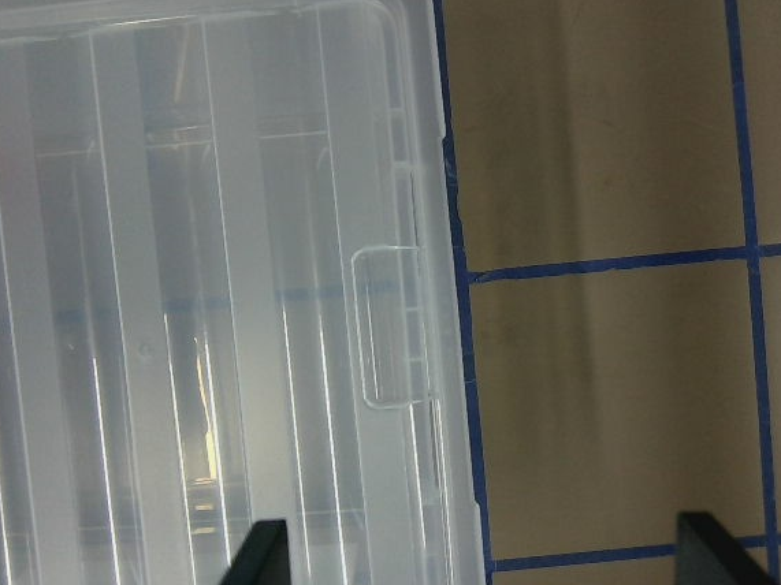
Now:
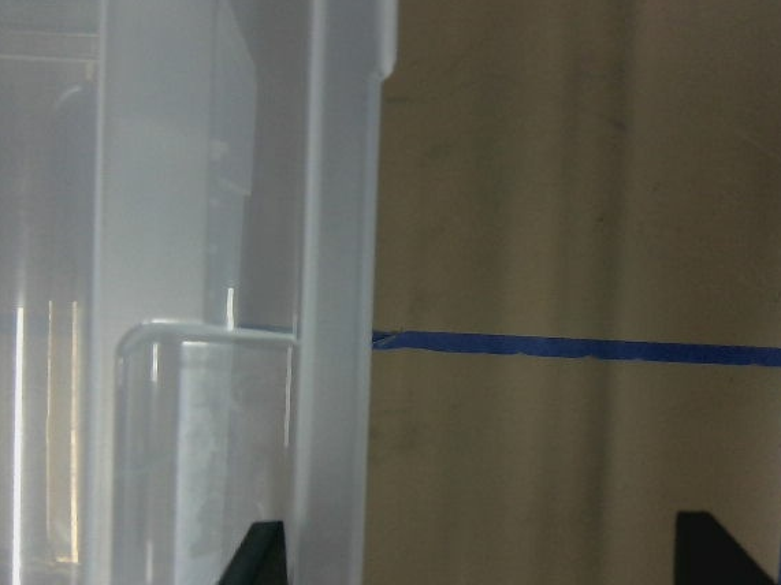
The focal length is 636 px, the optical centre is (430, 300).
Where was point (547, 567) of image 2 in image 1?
[605, 407]
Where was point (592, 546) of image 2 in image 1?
[631, 389]
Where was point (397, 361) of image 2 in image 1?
[491, 288]
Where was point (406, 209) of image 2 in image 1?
[485, 195]
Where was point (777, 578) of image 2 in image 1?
[756, 396]
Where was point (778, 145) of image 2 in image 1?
[712, 120]
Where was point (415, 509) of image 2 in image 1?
[516, 379]
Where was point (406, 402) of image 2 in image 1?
[501, 313]
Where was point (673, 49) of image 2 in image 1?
[636, 71]
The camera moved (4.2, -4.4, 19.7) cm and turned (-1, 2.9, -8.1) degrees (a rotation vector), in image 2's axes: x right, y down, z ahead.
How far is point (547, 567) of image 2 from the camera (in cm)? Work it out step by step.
In image 1: (605, 407)
Lens distortion: small
Without the rotation = (605, 407) rotated by (1, -2.9, 8.1) degrees = (555, 415)
Shift in y = 415 - 567 = -152 px
Pixels from centre = 415 - 300 = 115 px
Depth = (focal length × move down - pixels from centre × move ahead) / shift = (636 × (-4.4) - 115 × 19.7) / (-152) = (-2798.4 - 2265.5) / (-152) = -5063.9 / (-152) = 33.3 cm
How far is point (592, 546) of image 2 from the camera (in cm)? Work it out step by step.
In image 1: (631, 389)
Lens distortion: small
Without the rotation = (631, 389) rotated by (1, -2.9, 8.1) degrees = (582, 401)
Shift in y = 401 - 546 = -145 px
Pixels from centre = 401 - 300 = 101 px
Depth = (focal length × move down - pixels from centre × move ahead) / shift = (636 × (-4.4) - 101 × 19.7) / (-145) = (-2798.4 - 1989.7) / (-145) = -4788.1 / (-145) = 33.0 cm
